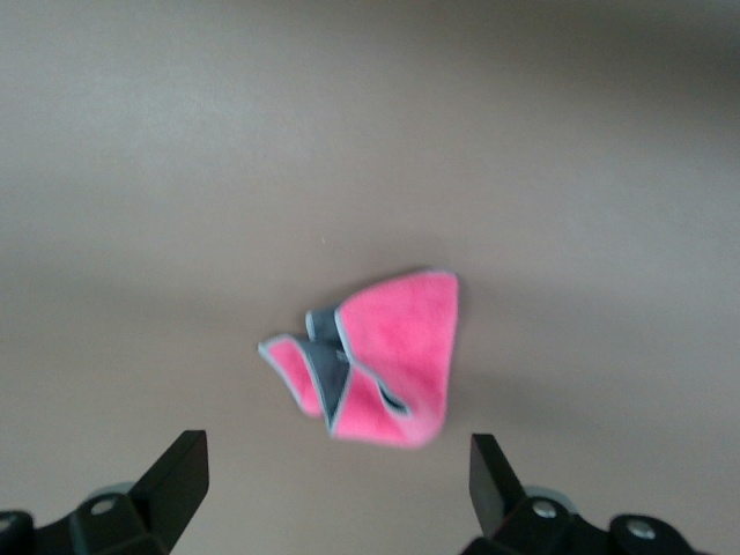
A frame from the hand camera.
How far does the towel lie from the point of view of this shot?
0.358 metres
From this photo, how wide is the towel?
0.161 metres
